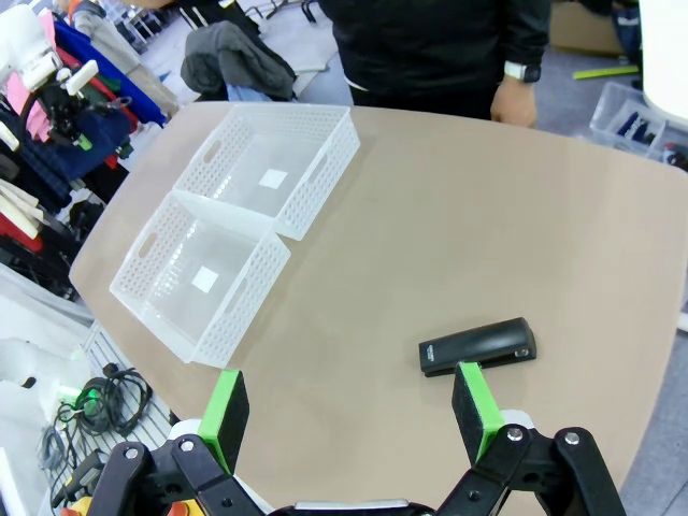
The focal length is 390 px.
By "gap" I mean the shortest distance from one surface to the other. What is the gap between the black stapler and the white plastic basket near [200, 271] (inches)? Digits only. 9.2
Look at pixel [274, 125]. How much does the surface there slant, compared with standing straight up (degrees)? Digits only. 11
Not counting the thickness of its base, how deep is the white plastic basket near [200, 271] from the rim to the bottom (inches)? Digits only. 2.8
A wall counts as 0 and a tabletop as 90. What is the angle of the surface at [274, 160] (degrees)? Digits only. 90
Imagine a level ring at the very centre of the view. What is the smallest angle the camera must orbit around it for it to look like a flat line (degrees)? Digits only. 52
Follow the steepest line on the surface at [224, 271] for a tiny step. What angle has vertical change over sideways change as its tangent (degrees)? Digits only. 1
